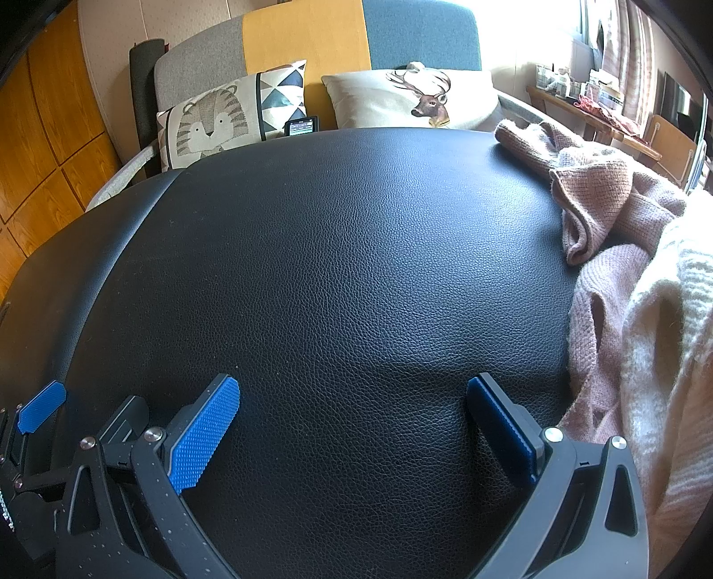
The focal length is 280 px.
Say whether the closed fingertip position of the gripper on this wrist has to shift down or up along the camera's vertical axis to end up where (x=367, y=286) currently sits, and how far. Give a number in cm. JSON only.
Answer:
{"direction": "up", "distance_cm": 4.3}

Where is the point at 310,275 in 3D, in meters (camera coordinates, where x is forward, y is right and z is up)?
(0.153, -0.025, 0.013)

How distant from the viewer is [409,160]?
0.773 feet

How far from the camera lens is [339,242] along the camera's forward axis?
0.552 ft

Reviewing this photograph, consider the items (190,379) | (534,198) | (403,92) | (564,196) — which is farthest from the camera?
(403,92)

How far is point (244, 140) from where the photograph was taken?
612 millimetres

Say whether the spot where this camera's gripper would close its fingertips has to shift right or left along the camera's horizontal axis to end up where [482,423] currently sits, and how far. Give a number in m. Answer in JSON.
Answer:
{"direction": "right", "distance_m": 0.047}

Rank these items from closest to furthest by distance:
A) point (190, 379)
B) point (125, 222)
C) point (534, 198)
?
1. point (190, 379)
2. point (534, 198)
3. point (125, 222)

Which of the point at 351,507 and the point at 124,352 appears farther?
the point at 124,352

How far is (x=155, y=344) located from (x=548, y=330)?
225mm

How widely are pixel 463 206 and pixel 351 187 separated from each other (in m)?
0.09

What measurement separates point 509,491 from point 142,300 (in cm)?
24.6

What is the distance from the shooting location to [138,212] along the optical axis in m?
0.26

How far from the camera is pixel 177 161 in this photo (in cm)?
62.3

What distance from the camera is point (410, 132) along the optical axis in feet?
0.96

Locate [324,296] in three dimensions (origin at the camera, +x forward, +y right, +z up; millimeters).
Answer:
(142, -16, 1)

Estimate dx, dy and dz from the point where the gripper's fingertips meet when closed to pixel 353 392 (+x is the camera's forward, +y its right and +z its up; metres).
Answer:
(-0.020, -0.002, -0.003)

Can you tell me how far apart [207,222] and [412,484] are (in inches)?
9.34

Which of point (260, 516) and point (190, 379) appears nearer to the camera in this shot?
point (260, 516)

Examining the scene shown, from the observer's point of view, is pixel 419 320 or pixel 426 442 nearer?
pixel 426 442

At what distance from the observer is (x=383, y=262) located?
15.4 centimetres

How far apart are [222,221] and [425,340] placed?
0.18 metres

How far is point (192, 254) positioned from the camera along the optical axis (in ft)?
0.60

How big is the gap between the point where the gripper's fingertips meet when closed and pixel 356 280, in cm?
5.0

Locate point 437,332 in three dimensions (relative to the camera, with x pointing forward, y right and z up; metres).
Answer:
(0.123, 0.039, -0.016)

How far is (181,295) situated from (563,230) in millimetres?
279

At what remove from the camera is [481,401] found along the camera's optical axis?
89 millimetres
